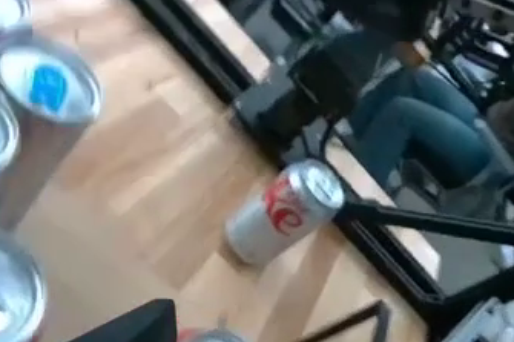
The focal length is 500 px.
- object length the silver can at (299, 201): 0.132 m
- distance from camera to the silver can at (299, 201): 0.471 m
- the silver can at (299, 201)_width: 0.061 m
